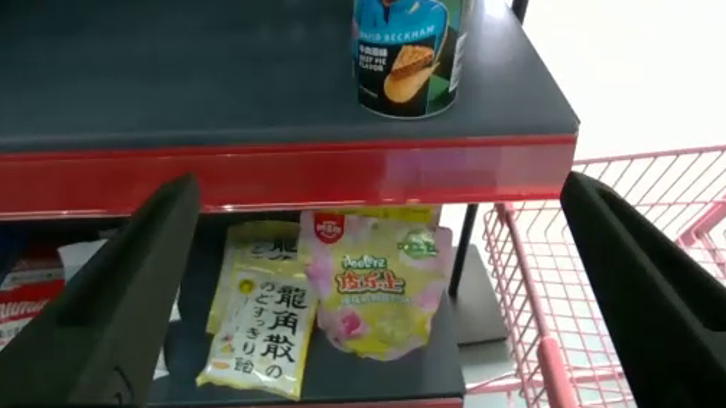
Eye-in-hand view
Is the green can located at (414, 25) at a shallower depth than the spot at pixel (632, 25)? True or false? True.
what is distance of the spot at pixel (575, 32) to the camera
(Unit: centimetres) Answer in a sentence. The spot at pixel (575, 32) appears at a camera distance of 231.9 cm.
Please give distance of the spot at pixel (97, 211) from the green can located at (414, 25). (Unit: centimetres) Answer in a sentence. A straight line from the spot at pixel (97, 211) to the green can located at (414, 25) would be 21.5 cm long.
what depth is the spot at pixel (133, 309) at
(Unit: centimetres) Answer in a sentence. The z-distance from the camera to the spot at pixel (133, 309) is 8.4 cm.
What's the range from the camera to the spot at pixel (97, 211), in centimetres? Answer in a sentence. The camera depth at the spot at pixel (97, 211) is 28.5 cm.
